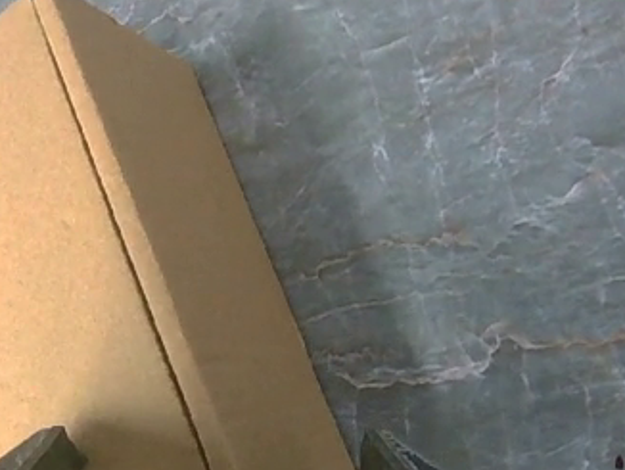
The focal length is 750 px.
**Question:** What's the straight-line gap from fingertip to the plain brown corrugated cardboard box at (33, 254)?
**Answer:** Around 54mm

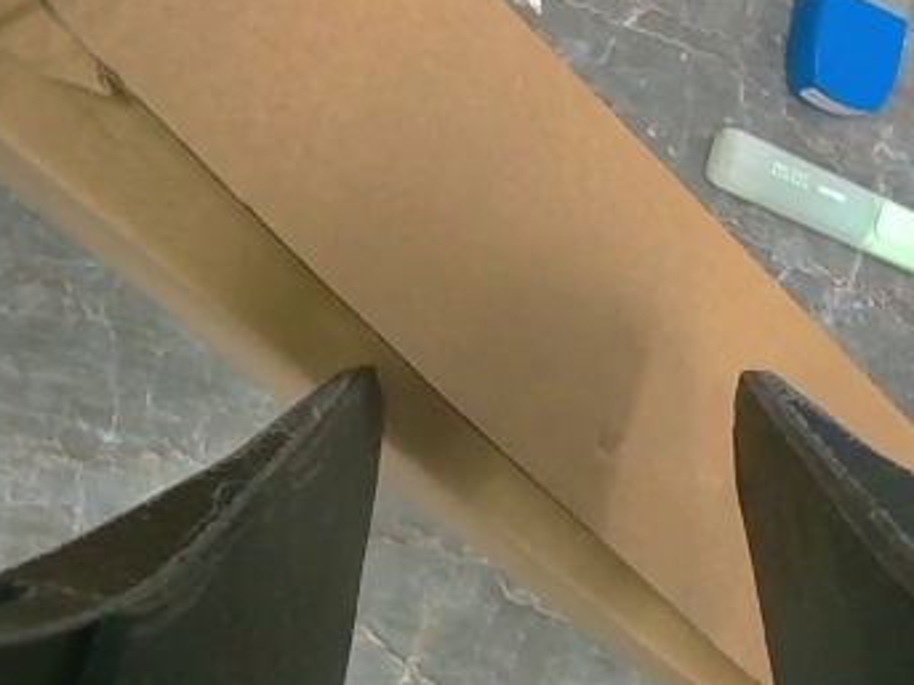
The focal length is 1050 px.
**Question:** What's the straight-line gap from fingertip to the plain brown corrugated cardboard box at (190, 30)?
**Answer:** Around 68mm

